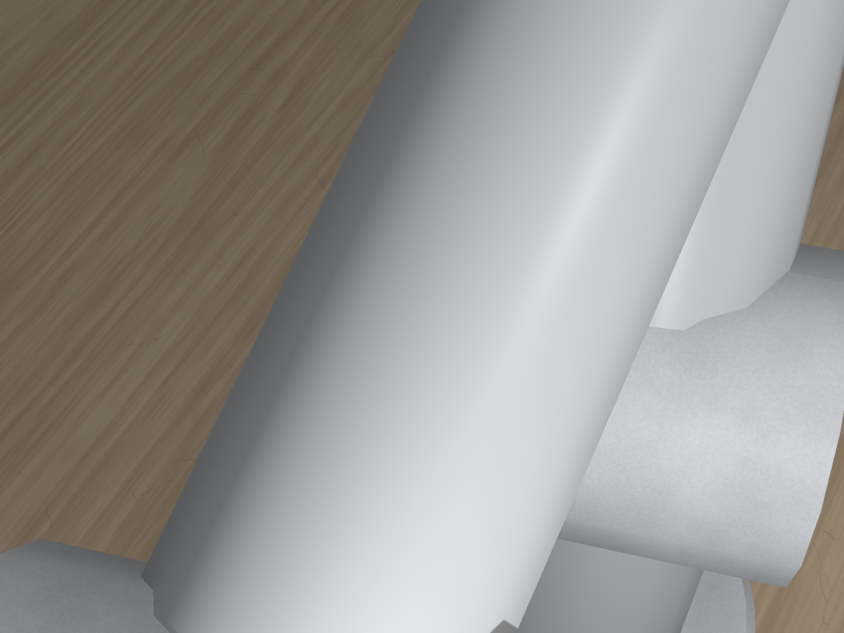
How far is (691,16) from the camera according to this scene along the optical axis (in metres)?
0.298

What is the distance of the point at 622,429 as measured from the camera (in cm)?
38.5

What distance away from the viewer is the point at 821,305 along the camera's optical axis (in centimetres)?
38.8

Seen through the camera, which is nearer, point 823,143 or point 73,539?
point 823,143

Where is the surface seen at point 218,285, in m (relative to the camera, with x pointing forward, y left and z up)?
(0.668, 0.092, 0.014)

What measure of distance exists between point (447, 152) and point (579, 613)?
0.226m

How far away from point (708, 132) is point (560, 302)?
53 millimetres

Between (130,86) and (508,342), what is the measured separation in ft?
1.652

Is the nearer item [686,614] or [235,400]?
[235,400]

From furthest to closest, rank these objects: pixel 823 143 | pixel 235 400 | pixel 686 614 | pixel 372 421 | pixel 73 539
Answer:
pixel 73 539, pixel 686 614, pixel 823 143, pixel 235 400, pixel 372 421

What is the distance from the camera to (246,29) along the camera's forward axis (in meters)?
0.770

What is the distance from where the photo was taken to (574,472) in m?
0.300

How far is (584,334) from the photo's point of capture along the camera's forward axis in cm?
29.0

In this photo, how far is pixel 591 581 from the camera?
0.452 m

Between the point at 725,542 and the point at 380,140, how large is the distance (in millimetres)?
162

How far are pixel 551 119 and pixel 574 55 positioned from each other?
0.014 meters

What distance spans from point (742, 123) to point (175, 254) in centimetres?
36.8

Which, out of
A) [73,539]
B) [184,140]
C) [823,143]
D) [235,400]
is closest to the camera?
[235,400]

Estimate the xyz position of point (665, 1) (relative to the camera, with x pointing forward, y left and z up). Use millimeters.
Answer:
(296, -49, 63)

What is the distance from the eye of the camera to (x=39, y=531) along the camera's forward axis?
591 millimetres

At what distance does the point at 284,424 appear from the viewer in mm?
283

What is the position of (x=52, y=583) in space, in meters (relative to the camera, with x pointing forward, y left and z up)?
(0.285, 0.071, -0.052)

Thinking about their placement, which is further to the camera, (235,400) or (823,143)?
(823,143)
